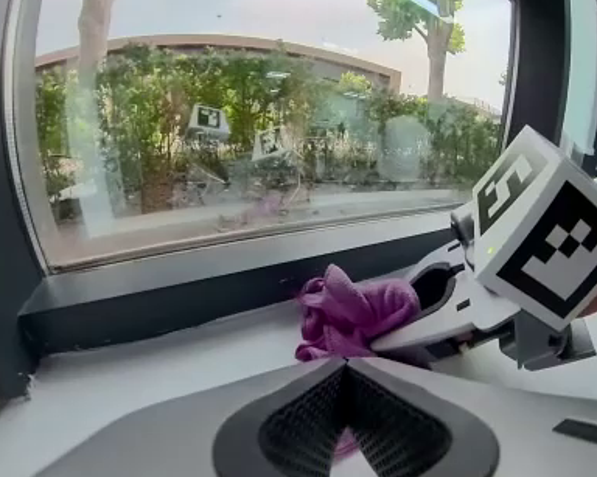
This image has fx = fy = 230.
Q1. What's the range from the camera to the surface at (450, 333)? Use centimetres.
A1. 12.0 centimetres

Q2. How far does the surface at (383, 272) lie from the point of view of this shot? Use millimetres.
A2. 302 millimetres

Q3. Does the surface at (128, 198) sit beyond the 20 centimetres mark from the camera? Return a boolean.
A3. True

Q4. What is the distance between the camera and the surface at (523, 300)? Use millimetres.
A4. 77 millimetres

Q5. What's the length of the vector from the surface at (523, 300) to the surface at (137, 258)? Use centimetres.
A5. 32.8 centimetres

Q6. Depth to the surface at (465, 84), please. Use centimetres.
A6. 35.0 centimetres

